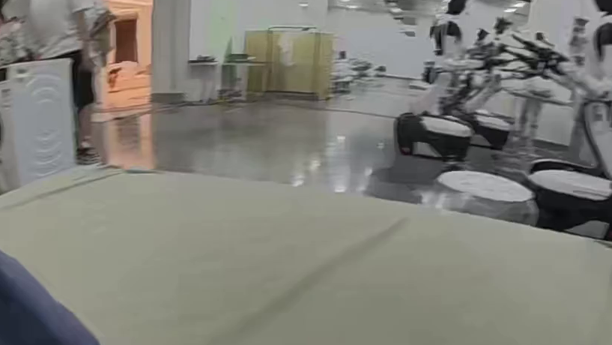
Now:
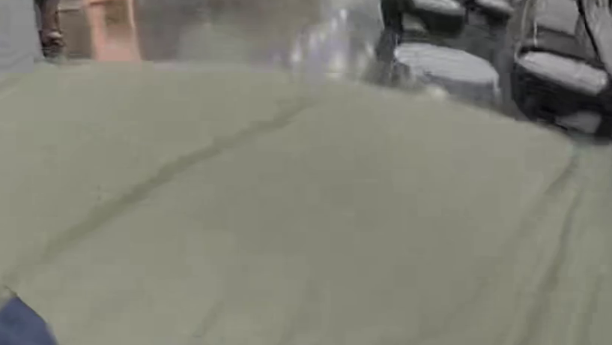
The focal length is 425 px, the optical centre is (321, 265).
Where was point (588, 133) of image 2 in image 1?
[599, 237]
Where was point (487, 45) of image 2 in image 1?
[492, 164]
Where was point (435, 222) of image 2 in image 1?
[539, 316]
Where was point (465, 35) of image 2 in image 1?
[471, 157]
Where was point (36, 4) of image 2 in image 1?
[75, 111]
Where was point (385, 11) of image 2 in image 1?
[399, 138]
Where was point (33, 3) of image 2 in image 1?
[72, 109]
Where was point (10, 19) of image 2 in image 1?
[52, 122]
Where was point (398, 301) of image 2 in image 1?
out of view
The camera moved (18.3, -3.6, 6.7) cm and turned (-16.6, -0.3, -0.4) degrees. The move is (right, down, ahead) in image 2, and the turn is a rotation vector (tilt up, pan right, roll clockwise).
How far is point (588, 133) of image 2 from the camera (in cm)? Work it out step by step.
Same point in image 1: (599, 237)
Lens distortion: too large to triangulate
Estimated depth: about 192.8 cm
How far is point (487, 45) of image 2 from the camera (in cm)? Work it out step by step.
Same point in image 1: (492, 164)
Lens distortion: too large to triangulate
Estimated depth: about 323.1 cm
